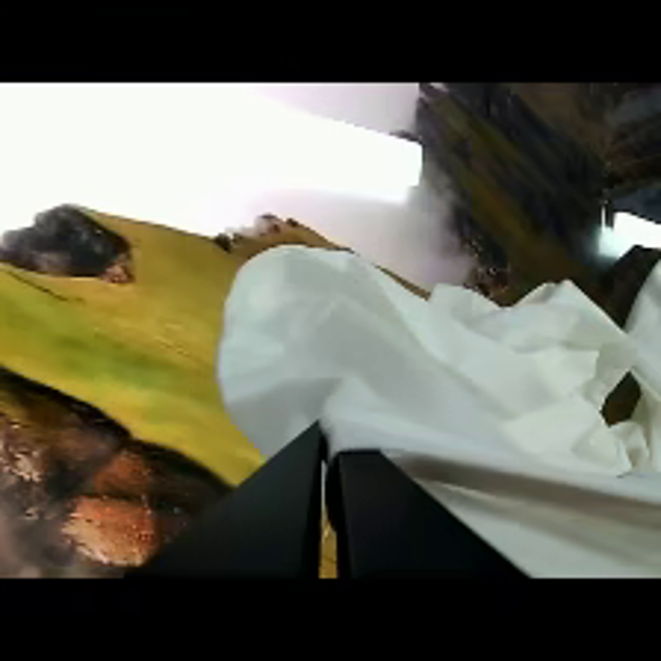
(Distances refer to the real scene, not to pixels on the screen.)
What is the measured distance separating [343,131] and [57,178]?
0.587 feet

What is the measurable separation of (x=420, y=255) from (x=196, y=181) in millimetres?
158

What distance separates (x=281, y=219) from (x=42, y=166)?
0.447 feet

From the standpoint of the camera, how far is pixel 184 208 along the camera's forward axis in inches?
15.71

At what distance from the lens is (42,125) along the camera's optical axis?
371mm

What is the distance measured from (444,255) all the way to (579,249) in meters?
0.13

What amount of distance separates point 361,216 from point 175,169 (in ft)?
0.40

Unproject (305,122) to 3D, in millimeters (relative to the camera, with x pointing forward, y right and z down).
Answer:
(437, -2, -135)

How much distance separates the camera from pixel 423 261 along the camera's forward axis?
1.553 feet

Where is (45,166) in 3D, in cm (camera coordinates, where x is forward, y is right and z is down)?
(37.0, -13.7, -9.1)

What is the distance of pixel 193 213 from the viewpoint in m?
0.40

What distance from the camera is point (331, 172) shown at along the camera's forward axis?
0.44 m

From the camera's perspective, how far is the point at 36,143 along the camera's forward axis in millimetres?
369

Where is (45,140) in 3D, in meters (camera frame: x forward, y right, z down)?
(0.371, -0.138, -0.106)

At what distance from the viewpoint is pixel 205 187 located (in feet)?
1.33

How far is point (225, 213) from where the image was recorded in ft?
1.34

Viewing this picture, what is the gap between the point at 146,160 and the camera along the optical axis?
39.1 centimetres

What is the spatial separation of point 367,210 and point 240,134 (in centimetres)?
9.5
